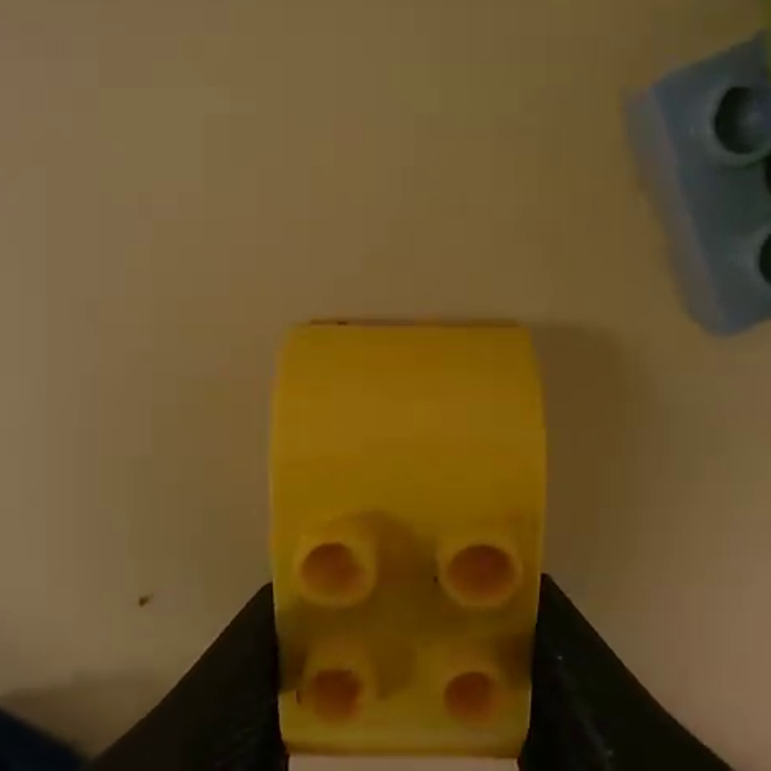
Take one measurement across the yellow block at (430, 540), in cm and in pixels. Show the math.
Actual size ≈ 3.1 cm
Opposite edges: (270, 540), (543, 540)
Size in the image = 543 − 270 = 273 px
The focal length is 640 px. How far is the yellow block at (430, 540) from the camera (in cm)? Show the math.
Distance from the camera = focal length × actual size / size in the image = 640 × 3.1 / 273 = 7.3 cm
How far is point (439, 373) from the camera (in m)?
0.076
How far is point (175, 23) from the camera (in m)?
0.085
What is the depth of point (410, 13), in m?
0.086
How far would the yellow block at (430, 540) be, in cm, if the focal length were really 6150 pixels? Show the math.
Distance from the camera = focal length × actual size / size in the image = 6150 × 3.1 / 273 = 69.8 cm
